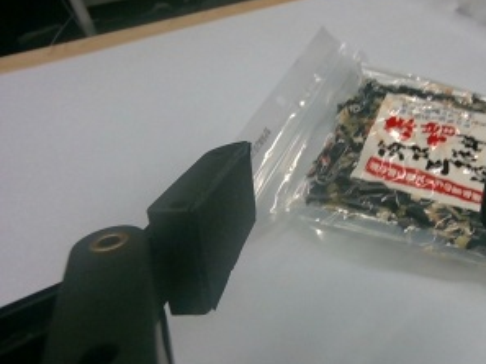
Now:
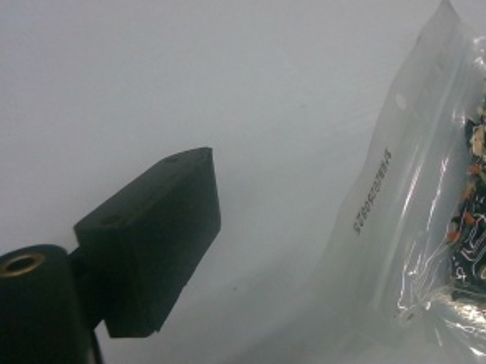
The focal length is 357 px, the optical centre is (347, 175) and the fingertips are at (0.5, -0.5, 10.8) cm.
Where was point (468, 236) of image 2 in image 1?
[323, 170]
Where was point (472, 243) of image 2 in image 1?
[324, 173]
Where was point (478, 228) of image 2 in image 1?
[330, 164]
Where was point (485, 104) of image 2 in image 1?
[355, 92]
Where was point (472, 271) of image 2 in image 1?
[318, 186]
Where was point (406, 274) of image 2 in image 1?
[278, 195]
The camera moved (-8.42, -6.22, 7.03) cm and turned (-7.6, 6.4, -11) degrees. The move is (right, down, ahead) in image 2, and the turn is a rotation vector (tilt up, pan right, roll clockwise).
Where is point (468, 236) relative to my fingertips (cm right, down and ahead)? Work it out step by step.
Match in image 1: (323, 170)
Lens distortion: small
Without the rotation = (323, 170) rotated by (7.6, -6.4, 11) degrees = (288, 114)
Disparity in x = 288 − 468 = -180 px
Pixels from centre = 288 − 347 = -59 px
Depth = (focal length × move right − pixels from centre × move ahead) ÷ disparity = (357 × (-8.42) − (-59) × 7.03) ÷ (-180) = (-3005.94 − (-414.77)) ÷ (-180) = -2591.17 ÷ (-180) = 14.4 cm
Right of the camera = (x − centre x) × depth ÷ focal length = (468 − 347) × 14.4 ÷ 357 = 4.9 cm
Down from the camera = (y − centre y) × depth ÷ focal length = (236 − 175) × 14.4 ÷ 357 = 2.5 cm
From the fingertips = (right, down, depth) − fingertips = (4.9, 2.5, 14.4) − (0.5, -0.5, 10.8) = (4.4, 3.0, 3.6) cm
If I closed now, would that point be between the fingertips? no
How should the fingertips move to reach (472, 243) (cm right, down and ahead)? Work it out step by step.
Match in image 1: (324, 173)
Lens distortion: small
Without the rotation = (324, 173) rotated by (7.6, -6.4, 11) degrees = (289, 117)
Disparity in x = 289 − 472 = -183 px
Pixels from centre = 289 − 347 = -58 px
Depth = (focal length × move right − pixels from centre × move ahead) ÷ disparity = (357 × (-8.42) − (-58) × 7.03) ÷ (-183) = (-3005.94 − (-407.74)) ÷ (-183) = -2598.2 ÷ (-183) = 14.2 cm
Right of the camera = (x − centre x) × depth ÷ focal length = (472 − 347) × 14.2 ÷ 357 = 5.0 cm
Down from the camera = (y − centre y) × depth ÷ focal length = (243 − 175) × 14.2 ÷ 357 = 2.7 cm
From the fingertips = (right, down, depth) − fingertips = (5.0, 2.7, 14.2) − (0.5, -0.5, 10.8) = (4.5, 3.2, 3.4) cm
If I closed now, would that point be between the fingertips? no
